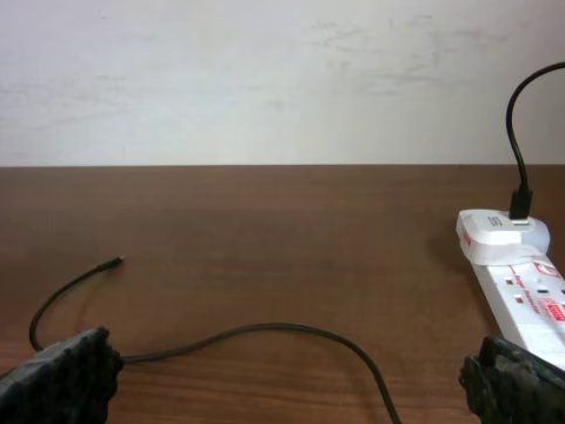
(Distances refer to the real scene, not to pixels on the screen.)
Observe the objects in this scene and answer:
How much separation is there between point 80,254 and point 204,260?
0.15m

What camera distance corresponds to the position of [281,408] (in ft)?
0.86

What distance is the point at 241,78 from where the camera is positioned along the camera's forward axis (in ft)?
1.87

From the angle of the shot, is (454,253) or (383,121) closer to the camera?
(454,253)

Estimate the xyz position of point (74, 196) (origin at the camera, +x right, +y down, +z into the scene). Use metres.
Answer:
(-0.308, -0.024, 0.577)

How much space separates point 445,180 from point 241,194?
0.30 metres

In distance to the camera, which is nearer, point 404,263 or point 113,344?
point 113,344

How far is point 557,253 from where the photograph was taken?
387 millimetres

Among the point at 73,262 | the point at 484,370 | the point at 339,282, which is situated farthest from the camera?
the point at 73,262

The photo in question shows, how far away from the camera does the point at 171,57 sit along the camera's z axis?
1.856ft

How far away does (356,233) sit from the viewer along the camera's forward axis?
1.455 feet

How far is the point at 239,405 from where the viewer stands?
0.872ft

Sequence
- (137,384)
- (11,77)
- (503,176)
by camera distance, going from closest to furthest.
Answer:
(137,384) < (503,176) < (11,77)

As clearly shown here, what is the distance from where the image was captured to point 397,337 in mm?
307

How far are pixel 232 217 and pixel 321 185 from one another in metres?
0.15

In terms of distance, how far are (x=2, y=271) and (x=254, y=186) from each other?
31.8 centimetres

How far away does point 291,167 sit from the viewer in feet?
2.04

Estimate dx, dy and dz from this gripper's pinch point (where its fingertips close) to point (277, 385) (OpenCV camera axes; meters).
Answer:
(-0.007, 0.091, 0.182)

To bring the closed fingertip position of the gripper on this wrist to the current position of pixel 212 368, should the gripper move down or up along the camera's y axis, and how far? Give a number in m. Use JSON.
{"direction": "down", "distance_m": 0.085}

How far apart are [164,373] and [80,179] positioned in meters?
0.45

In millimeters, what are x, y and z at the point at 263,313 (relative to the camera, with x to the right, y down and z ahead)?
(-17, 90, 341)

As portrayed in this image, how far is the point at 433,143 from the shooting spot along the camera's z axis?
1.921 feet

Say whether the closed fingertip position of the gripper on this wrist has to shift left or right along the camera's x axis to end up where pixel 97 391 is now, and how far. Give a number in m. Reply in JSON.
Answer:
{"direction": "left", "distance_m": 0.046}

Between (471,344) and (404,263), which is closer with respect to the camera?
(471,344)

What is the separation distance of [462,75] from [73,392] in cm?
58.8

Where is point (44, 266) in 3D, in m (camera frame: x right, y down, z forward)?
(-0.260, 0.060, 0.425)

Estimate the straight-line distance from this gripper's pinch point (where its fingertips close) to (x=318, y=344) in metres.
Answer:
0.23
